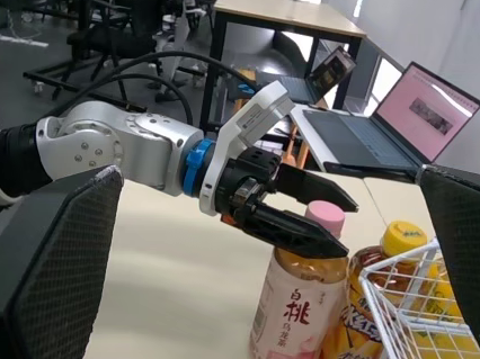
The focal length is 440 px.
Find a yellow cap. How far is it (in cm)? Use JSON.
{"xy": [403, 236], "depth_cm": 34.2}
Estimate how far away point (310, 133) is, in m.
1.15
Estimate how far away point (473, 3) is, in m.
1.26
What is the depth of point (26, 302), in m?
0.06
